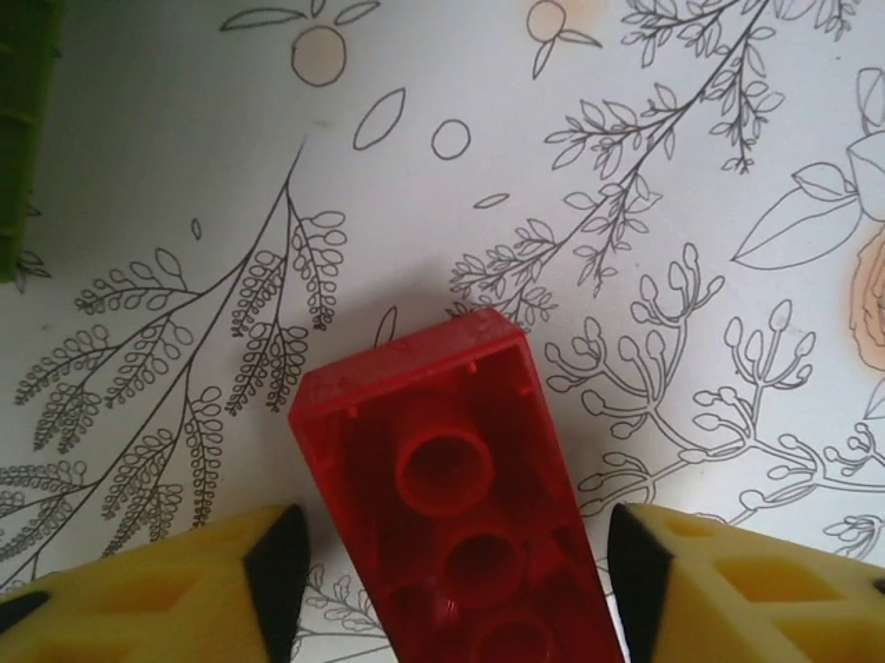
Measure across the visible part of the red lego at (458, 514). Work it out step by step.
Real span ≈ 3.4 cm
Endpoints: (347, 550), (569, 480)
Apparent span = √((569 - 347)² + (550 - 480)²) = 233 px
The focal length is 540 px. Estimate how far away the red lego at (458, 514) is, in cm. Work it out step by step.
Distance = focal length × real span / apparent span = 540 × 3.4 / 233 = 7.9 cm
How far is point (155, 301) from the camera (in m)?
0.083
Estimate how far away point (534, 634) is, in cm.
8.6
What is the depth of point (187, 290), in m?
0.083
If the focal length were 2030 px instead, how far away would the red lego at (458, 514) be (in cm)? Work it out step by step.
Distance = focal length × real span / apparent span = 2030 × 3.4 / 233 = 29.6 cm
